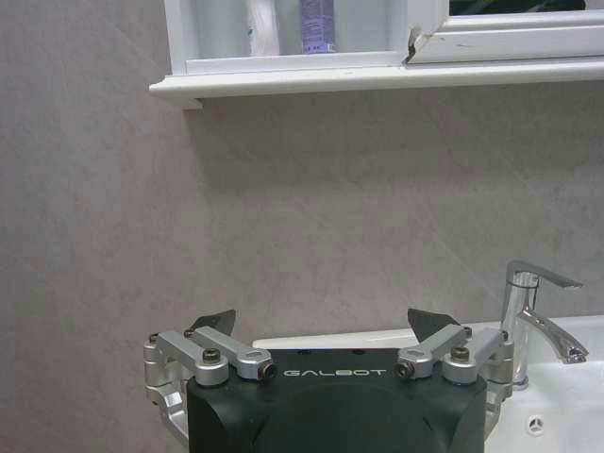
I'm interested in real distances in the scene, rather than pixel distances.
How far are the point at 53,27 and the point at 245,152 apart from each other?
1.010ft

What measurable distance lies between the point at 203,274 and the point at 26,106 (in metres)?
0.346

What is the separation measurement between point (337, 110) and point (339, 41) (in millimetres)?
93

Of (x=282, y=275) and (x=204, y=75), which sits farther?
(x=282, y=275)

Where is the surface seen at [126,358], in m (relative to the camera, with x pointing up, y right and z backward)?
(-0.216, -0.272, -0.533)

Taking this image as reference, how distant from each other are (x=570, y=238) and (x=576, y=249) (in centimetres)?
2.3

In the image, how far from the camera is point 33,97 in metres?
0.460

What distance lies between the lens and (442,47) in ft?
1.229

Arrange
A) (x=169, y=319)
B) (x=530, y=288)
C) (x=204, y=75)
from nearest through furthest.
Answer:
(x=204, y=75) < (x=530, y=288) < (x=169, y=319)

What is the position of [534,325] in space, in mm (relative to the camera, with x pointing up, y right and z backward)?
(-136, 331, -444)

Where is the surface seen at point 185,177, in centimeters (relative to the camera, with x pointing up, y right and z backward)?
(7.2, -15.9, -48.6)

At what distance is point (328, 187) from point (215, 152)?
0.176 m

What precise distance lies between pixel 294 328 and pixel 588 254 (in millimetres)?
504

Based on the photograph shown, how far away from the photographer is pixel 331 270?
52.1 cm

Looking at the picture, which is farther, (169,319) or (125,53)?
(169,319)

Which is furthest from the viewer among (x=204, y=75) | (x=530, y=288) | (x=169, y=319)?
(x=169, y=319)

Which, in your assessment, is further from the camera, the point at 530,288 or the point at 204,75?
the point at 530,288

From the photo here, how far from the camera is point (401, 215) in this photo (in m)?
0.512

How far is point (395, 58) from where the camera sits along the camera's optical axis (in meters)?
0.384

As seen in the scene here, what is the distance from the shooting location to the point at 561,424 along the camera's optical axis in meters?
0.454

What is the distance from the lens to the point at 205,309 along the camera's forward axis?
52.3 cm

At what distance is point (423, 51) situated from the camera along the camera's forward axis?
376 mm

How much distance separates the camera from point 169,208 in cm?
49.3
